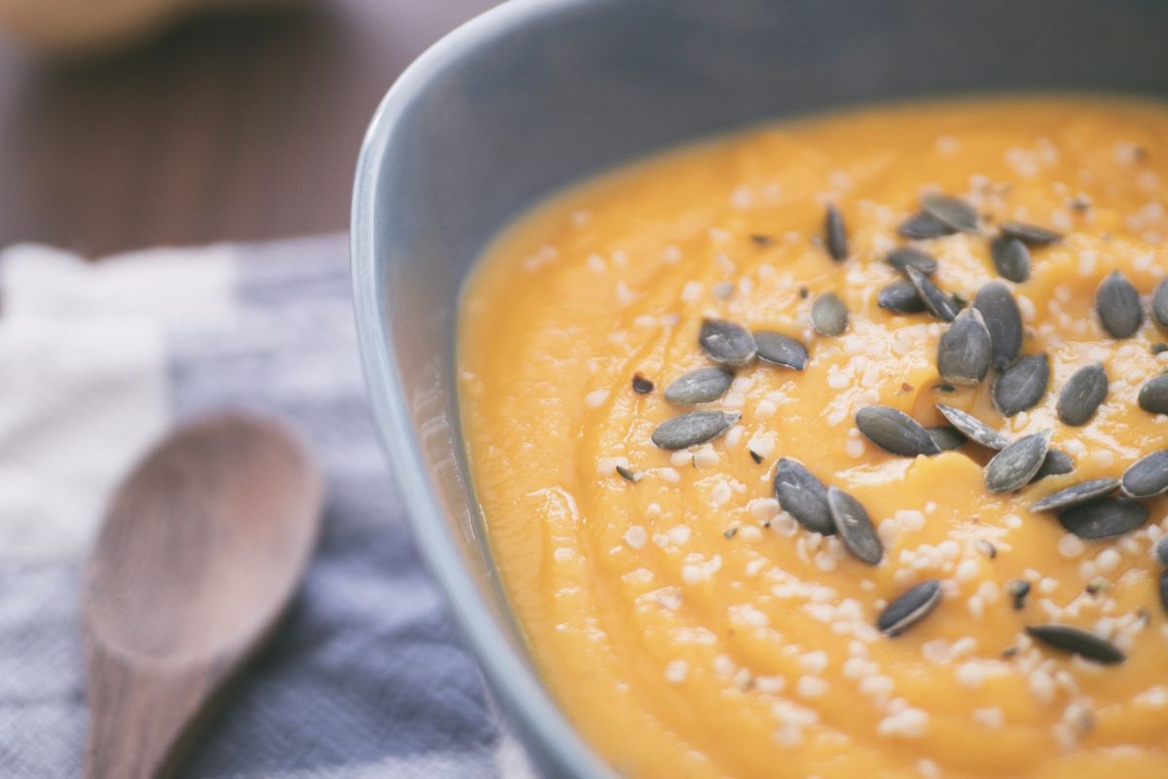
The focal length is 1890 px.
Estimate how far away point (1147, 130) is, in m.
0.29
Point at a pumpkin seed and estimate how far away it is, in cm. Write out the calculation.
Pixel: (1076, 643)
Opposite edges: (1027, 626), (1126, 657)
Size in pixels = √((1126 - 1027)² + (657 - 626)²) = 104 px
Physical size ≈ 1.3 cm
Distance from the camera = focal length · physical size / size in pixels = 1890 · 1.3 / 104 = 23.6 cm
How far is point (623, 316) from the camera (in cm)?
26.9
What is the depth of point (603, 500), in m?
0.24
